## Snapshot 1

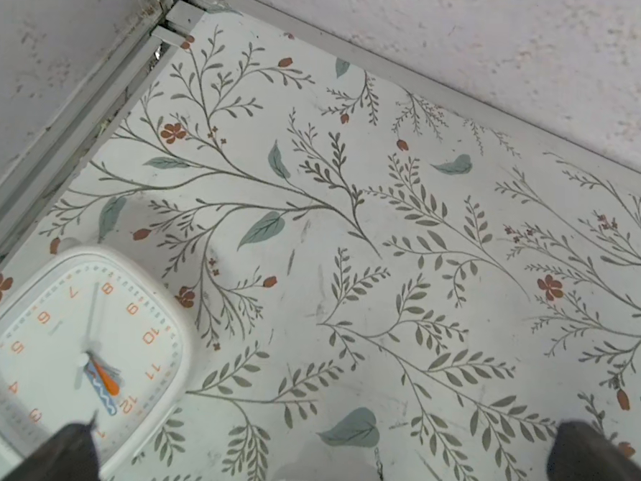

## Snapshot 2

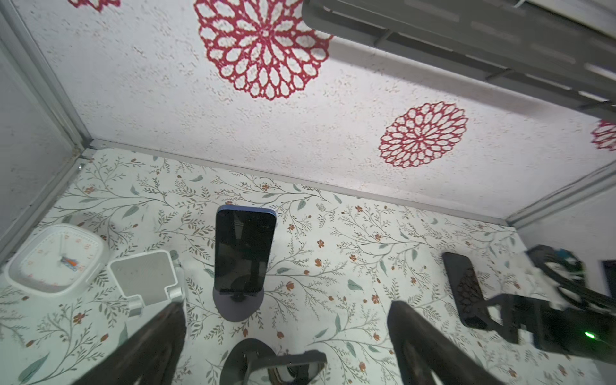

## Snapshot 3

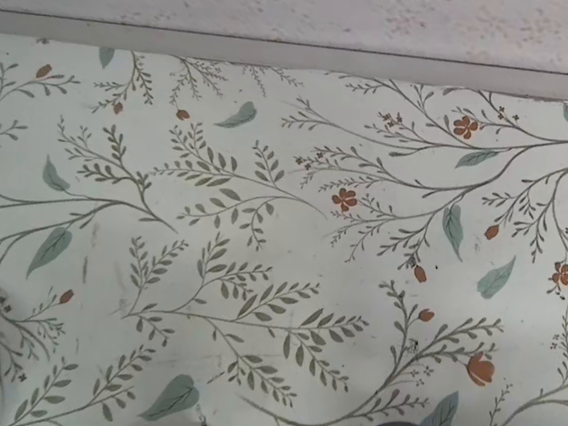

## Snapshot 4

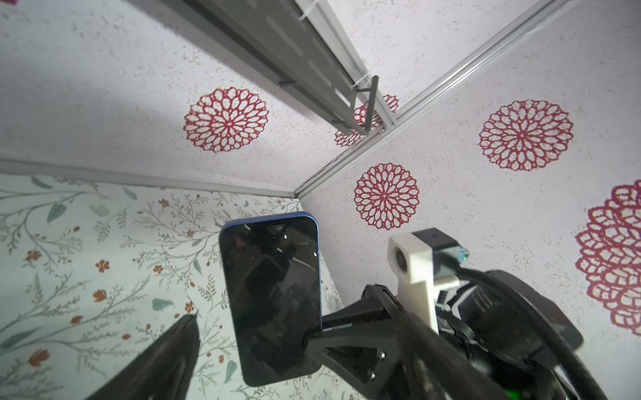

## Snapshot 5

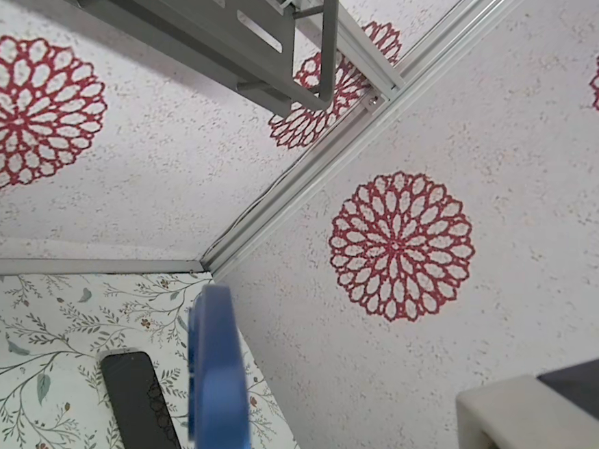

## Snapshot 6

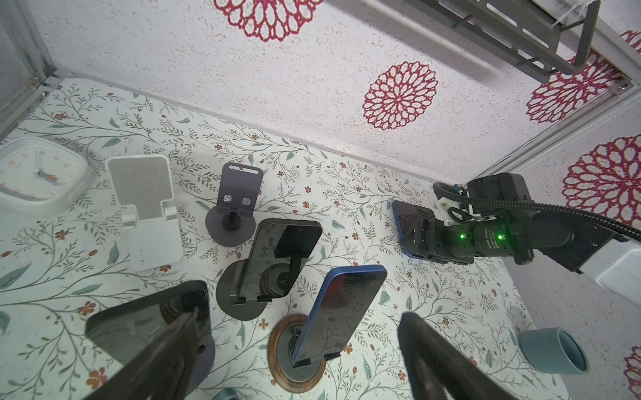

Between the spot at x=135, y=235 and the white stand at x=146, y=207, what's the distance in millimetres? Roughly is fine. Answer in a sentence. Measured point to point, the spot at x=135, y=235 and the white stand at x=146, y=207 are 53 mm apart.
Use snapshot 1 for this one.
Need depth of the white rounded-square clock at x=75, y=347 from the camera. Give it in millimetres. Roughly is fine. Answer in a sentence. The white rounded-square clock at x=75, y=347 has a depth from the camera of 247 mm.
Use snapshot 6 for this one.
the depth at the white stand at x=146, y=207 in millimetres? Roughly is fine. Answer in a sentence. The picture puts the white stand at x=146, y=207 at a depth of 302 mm.
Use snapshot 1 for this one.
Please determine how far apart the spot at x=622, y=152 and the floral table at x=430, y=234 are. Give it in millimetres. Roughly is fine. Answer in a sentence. The 3D distance between the spot at x=622, y=152 and the floral table at x=430, y=234 comes to 157 mm.
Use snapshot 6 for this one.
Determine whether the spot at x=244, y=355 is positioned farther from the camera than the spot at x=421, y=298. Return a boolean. false
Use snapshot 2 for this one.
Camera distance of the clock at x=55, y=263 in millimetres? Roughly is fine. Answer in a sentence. The picture puts the clock at x=55, y=263 at a depth of 308 mm.
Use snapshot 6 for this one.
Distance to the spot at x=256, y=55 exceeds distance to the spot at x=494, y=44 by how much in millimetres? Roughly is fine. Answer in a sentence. The offset in depth of the spot at x=256, y=55 relative to the spot at x=494, y=44 is 92 mm.
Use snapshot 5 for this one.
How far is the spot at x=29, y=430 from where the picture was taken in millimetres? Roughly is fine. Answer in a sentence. The depth of the spot at x=29, y=430 is 385 mm.
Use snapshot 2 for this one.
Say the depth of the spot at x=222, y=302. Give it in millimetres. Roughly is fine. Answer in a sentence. Seen from the camera, the spot at x=222, y=302 lies at a depth of 354 mm.
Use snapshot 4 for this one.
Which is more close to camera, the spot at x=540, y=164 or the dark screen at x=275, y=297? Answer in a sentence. Comparing the spot at x=540, y=164 and the dark screen at x=275, y=297, the smaller distance from the camera belongs to the dark screen at x=275, y=297.
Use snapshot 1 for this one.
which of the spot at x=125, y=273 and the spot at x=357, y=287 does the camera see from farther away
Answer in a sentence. Given the spot at x=125, y=273 and the spot at x=357, y=287, the farther one from the lens is the spot at x=357, y=287.
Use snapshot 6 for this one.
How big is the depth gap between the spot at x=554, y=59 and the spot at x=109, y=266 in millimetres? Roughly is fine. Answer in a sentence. The spot at x=554, y=59 is farther from the camera than the spot at x=109, y=266 by 46 mm.
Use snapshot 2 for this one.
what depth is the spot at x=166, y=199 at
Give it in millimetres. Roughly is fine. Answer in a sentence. The camera is separated from the spot at x=166, y=199 by 434 mm.
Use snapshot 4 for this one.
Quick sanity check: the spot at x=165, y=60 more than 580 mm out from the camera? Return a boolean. false
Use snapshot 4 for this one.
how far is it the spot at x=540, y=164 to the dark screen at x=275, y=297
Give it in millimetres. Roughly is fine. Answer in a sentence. The spot at x=540, y=164 and the dark screen at x=275, y=297 sit about 704 mm from each other.
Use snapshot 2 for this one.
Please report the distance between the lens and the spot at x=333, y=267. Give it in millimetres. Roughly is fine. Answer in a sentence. The picture puts the spot at x=333, y=267 at a depth of 429 mm.
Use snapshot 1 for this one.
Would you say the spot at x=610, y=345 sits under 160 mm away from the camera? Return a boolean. false
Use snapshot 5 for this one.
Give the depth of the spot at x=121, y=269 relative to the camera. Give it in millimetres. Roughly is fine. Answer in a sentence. The estimated depth of the spot at x=121, y=269 from the camera is 629 mm.
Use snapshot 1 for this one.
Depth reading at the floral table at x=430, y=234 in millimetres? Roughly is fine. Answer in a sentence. The depth of the floral table at x=430, y=234 is 302 mm.
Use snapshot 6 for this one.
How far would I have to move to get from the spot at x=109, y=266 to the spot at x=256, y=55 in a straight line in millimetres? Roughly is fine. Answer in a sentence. The estimated distance from the spot at x=256, y=55 to the spot at x=109, y=266 is 418 mm.
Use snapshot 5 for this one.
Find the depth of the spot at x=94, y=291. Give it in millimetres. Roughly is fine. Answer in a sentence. The distance between the lens and the spot at x=94, y=291 is 550 mm.
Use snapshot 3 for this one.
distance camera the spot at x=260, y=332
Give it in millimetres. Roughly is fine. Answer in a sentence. The range from the camera to the spot at x=260, y=332 is 349 mm.
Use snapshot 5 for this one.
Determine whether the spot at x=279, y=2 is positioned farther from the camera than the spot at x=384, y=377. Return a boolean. false
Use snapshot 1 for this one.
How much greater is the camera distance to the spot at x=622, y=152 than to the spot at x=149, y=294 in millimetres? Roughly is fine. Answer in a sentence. From the camera, the spot at x=622, y=152 is more distant than the spot at x=149, y=294 by 79 mm.
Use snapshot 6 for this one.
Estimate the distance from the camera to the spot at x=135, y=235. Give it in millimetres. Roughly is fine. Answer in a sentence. In camera coordinates, the spot at x=135, y=235 has a depth of 321 mm.
